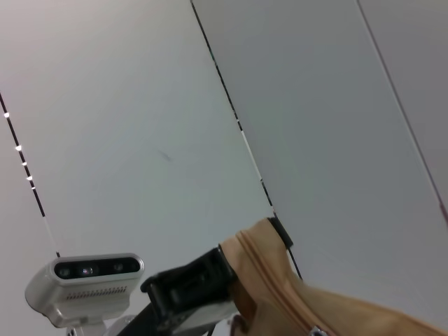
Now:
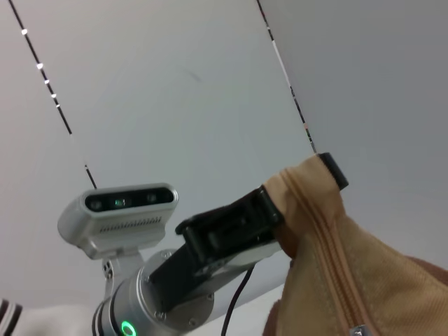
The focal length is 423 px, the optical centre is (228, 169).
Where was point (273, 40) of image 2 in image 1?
[242, 130]
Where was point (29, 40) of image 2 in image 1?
[11, 124]
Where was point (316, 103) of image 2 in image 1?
[281, 187]
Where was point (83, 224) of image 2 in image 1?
[51, 291]
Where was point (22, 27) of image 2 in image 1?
[5, 111]
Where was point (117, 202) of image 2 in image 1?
[84, 270]
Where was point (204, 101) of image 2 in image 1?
[176, 183]
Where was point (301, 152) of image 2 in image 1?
hidden
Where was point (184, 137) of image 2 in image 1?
[155, 217]
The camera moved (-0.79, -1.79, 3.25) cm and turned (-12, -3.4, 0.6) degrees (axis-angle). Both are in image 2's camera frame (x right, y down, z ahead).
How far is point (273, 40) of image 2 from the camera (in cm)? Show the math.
Same point in image 1: (242, 130)
Lens distortion: small
With the camera's turn undone = (242, 130) rotated by (12, 3.4, -0.6) degrees = (268, 37)
Shift in x = 268 - 273 = -5 px, too small to triangulate
Depth ≈ 77.8 cm
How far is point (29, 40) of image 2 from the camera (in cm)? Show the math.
Same point in image 1: (11, 124)
Lens distortion: small
With the camera's turn undone = (11, 124) rotated by (12, 3.4, -0.6) degrees = (32, 36)
Shift in y = 36 - 40 = -4 px, too small to triangulate
Depth ≈ 68.9 cm
